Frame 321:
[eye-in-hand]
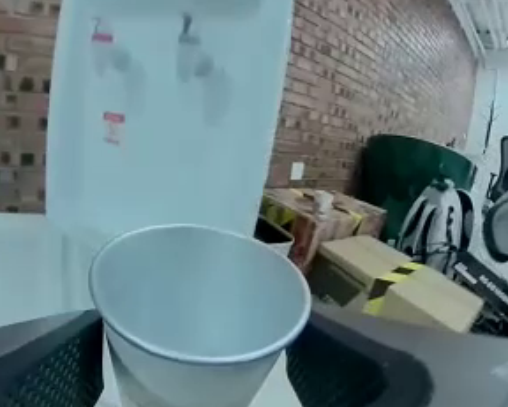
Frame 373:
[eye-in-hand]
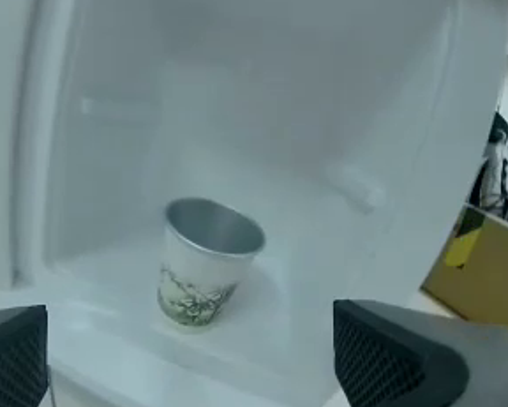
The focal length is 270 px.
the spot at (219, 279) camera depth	0.161 meters
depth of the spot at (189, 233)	0.183 meters
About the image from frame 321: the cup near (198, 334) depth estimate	0.106 meters
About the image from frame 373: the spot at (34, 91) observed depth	0.117 meters
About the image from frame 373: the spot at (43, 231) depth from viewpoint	0.157 meters
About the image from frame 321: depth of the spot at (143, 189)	0.278 meters
